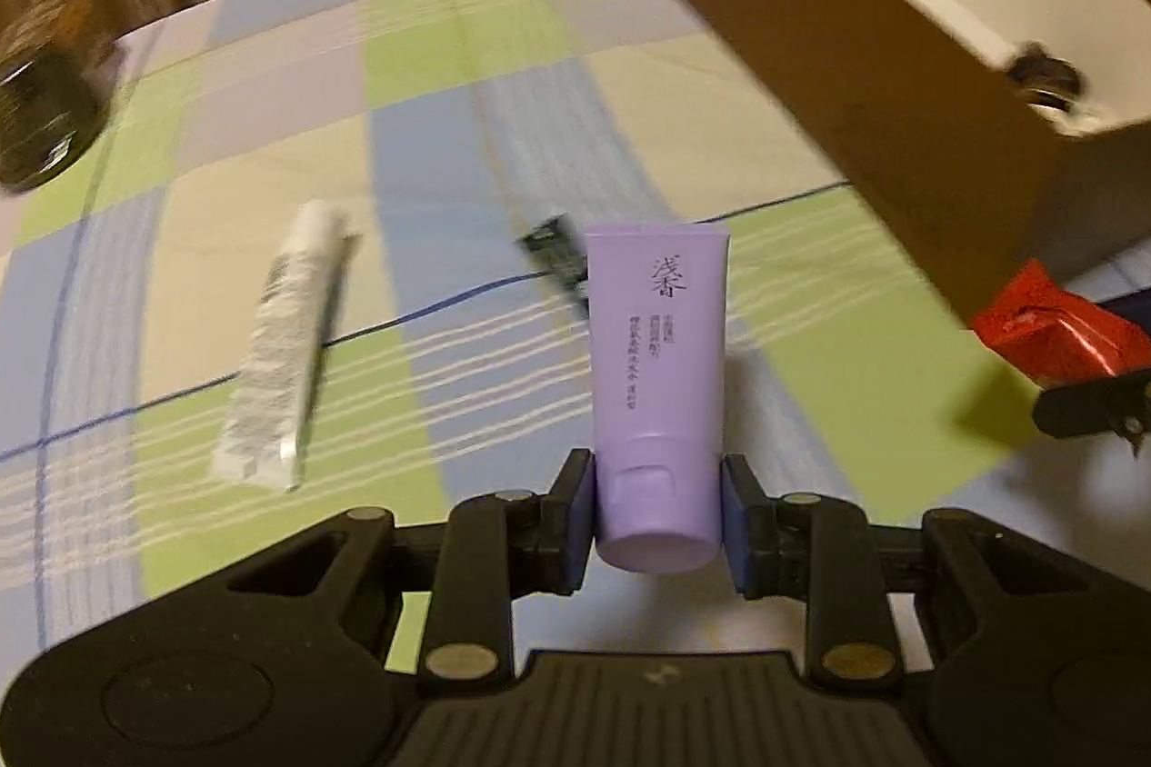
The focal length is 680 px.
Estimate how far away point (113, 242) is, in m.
0.317
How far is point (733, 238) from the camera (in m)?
0.332
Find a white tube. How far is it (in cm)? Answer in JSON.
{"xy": [281, 352], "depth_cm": 25.8}
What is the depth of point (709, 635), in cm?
21.6
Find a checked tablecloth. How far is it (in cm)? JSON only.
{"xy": [458, 106], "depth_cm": 39.1}
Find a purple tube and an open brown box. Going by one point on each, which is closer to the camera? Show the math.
Purple tube: pixel (655, 352), depth ~ 15.7 cm
Open brown box: pixel (867, 88), depth ~ 31.1 cm
Comparison: 15.7 < 31.1
Answer: purple tube
